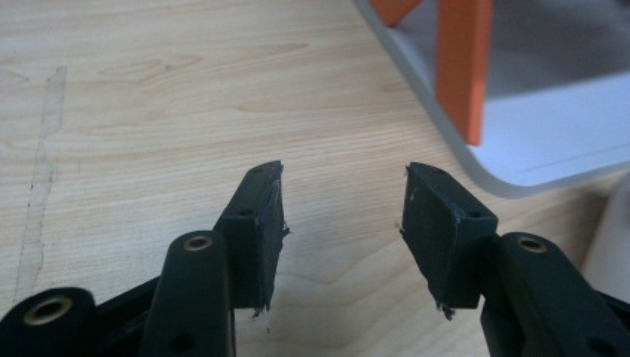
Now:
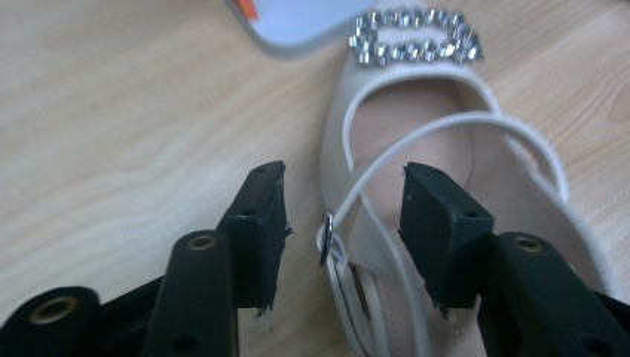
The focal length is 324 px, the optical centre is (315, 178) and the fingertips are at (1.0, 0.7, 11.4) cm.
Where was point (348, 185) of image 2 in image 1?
out of view
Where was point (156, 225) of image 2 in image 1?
out of view
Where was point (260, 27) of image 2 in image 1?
[479, 152]
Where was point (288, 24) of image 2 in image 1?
[517, 157]
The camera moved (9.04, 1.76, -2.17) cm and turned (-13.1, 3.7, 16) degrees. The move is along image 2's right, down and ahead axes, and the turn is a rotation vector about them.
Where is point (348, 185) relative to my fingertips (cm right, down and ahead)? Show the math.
Same point in image 1: out of view, so can't triangulate
Depth by eye ≈ 12.7 cm
Right of the camera = (x − centre x) × depth ÷ focal length = (348 − 315) × 12.7 ÷ 324 = 1.3 cm
Down from the camera = (y − centre y) × depth ÷ focal length = (185 − 178) × 12.7 ÷ 324 = 0.3 cm
From the fingertips = (right, down, depth) − fingertips = (1.3, 0.3, 12.7) − (1.0, 0.7, 11.4) = (0.3, -0.4, 1.3) cm
Is that point where the fingertips would close? maybe
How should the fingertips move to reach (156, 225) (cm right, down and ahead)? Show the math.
Same point in image 1: out of view, so can't triangulate
Depth by eye ≈ 15.9 cm
Right of the camera = (x − centre x) × depth ÷ focal length = (156 − 315) × 15.9 ÷ 324 = -7.8 cm
Down from the camera = (y − centre y) × depth ÷ focal length = (225 − 178) × 15.9 ÷ 324 = 2.3 cm
From the fingertips = (right, down, depth) − fingertips = (-7.8, 2.3, 15.9) − (1.0, 0.7, 11.4) = (-8.8, 1.6, 4.5) cm
Is that point where the fingertips would close? no
